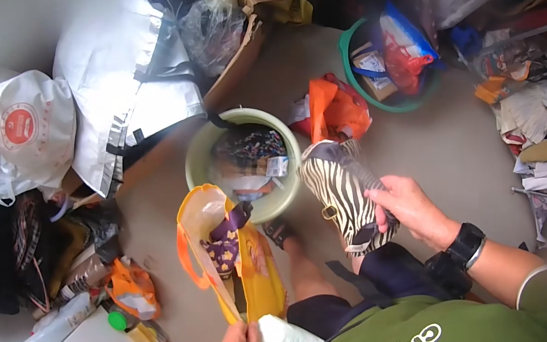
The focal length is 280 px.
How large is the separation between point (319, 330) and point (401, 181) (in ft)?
1.145

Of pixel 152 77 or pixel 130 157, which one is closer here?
pixel 152 77

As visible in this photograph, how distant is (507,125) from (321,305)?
3.294 feet

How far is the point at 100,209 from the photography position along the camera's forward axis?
1.068 m

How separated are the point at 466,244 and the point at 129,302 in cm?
123.8

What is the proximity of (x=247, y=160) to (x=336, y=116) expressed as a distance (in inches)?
14.35

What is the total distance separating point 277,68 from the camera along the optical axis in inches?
41.04

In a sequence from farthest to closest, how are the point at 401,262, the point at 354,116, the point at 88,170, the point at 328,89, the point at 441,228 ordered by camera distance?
the point at 354,116, the point at 328,89, the point at 88,170, the point at 401,262, the point at 441,228

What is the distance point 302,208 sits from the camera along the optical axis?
997mm

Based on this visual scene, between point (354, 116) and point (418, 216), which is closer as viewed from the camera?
point (418, 216)

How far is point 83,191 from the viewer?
67.9 centimetres

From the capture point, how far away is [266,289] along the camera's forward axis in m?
0.552

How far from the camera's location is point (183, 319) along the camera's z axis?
1146 mm

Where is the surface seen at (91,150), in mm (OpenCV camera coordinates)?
(-455, -57, 600)

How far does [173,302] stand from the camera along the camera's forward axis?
116.4cm

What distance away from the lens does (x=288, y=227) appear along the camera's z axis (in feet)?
3.305

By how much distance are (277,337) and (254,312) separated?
7.2 centimetres

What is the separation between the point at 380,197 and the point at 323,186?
0.527 feet

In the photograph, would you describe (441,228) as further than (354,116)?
No

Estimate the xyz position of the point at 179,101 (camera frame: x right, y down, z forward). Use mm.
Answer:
(-204, -153, 579)

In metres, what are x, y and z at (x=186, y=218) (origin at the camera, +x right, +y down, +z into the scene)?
(-0.192, 0.104, 0.597)

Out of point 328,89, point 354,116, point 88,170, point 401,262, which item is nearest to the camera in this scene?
point 401,262

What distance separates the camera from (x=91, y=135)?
1.922ft
